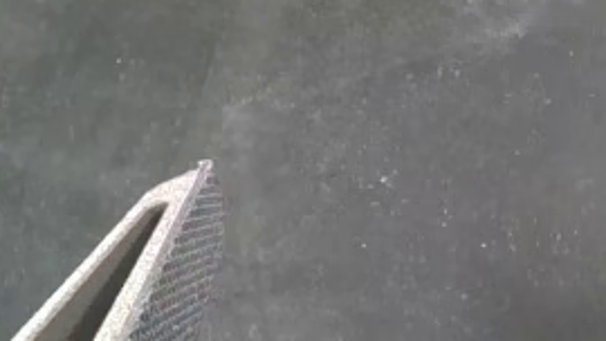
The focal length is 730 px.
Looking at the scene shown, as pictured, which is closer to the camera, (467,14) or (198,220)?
(198,220)

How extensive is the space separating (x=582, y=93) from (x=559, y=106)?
1.2 cm

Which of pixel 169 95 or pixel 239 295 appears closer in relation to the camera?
pixel 239 295

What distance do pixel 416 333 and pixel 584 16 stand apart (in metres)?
0.15

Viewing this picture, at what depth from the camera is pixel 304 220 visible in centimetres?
27.2

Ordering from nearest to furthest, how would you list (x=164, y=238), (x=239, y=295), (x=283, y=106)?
(x=164, y=238), (x=239, y=295), (x=283, y=106)

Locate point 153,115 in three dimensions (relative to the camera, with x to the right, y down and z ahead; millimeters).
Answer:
(-54, -20, 288)

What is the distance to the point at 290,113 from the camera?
0.939ft

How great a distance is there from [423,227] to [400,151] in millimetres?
31

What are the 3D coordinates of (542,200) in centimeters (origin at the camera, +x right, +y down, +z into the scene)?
(9.2, 1.1, 26.9)

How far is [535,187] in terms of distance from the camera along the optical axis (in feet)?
0.89

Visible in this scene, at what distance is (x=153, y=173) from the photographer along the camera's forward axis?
0.28 m

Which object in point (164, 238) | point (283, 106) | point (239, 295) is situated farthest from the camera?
point (283, 106)

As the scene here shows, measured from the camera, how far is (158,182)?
27.9 centimetres

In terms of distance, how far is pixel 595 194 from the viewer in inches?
10.59

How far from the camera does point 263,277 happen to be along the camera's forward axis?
0.27 meters

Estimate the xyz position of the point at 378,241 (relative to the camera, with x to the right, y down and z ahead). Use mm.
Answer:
(28, 26, 268)

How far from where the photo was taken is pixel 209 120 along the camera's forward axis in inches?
11.29

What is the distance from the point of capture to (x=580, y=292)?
25.7 cm

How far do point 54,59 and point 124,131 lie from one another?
1.55 inches

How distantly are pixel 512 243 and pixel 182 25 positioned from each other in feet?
0.50

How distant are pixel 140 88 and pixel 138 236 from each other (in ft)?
0.59

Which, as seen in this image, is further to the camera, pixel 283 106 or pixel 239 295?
pixel 283 106
